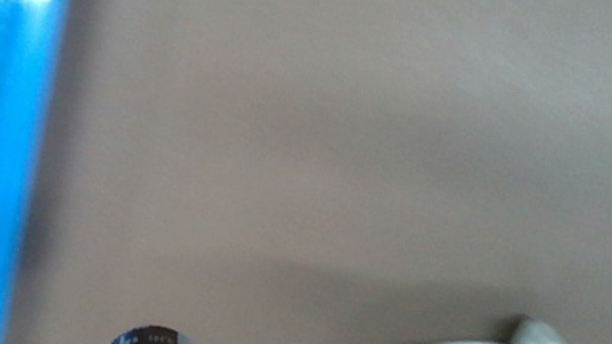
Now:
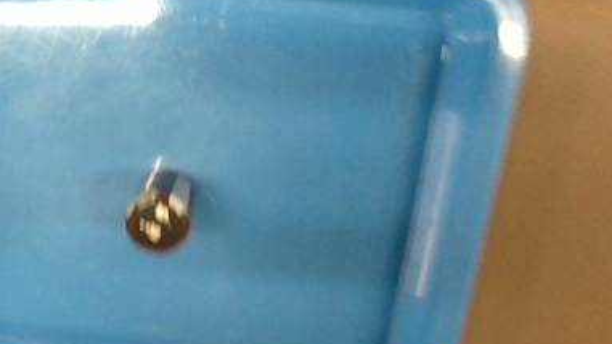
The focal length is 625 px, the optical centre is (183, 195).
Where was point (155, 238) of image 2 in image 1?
out of view
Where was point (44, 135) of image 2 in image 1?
out of view
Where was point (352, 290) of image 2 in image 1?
out of view
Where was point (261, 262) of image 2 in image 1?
out of view
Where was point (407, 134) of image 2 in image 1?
out of view
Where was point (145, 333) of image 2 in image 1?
out of view
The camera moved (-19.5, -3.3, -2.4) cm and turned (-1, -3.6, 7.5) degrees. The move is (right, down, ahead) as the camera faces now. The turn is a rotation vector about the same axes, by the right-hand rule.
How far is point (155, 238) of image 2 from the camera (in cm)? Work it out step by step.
Match in image 1: out of view, so can't triangulate
Estimated depth ~ 27.3 cm
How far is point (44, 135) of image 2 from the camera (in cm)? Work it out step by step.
Match in image 1: out of view, so can't triangulate
Estimated depth ~ 31.8 cm
